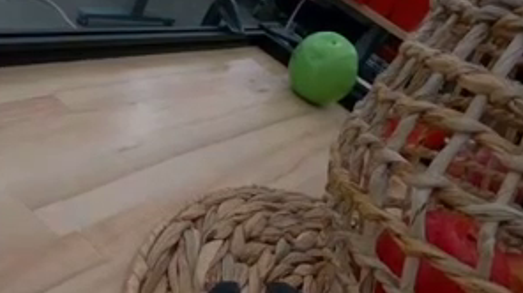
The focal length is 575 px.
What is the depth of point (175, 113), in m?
0.495
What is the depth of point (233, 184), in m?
0.441
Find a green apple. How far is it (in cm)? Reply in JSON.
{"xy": [324, 64], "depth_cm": 66.0}
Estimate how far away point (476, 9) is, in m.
0.225
